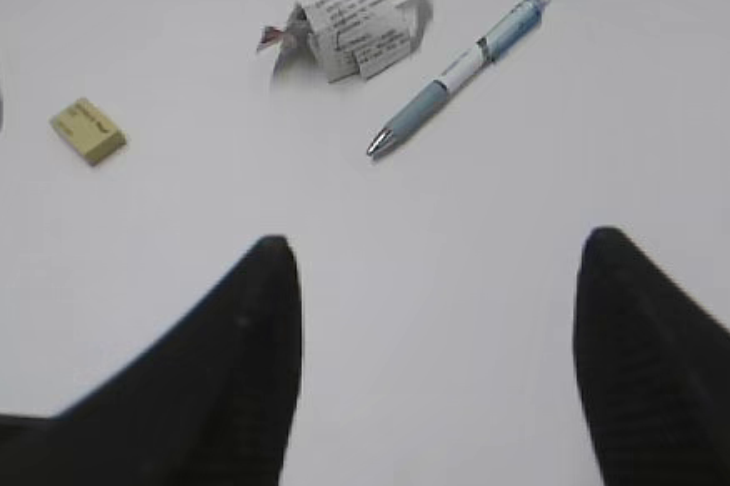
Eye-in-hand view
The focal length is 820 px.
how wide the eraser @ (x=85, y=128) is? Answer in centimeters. 2.1 centimeters
